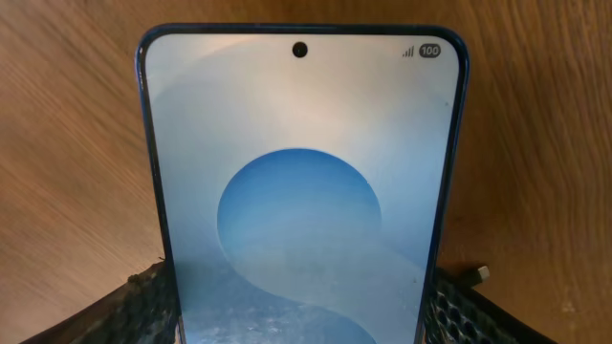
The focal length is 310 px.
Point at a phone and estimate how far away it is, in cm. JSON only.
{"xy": [301, 182], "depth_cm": 7.7}
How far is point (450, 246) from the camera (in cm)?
20.4
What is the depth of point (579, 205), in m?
0.19
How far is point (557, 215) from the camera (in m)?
0.20
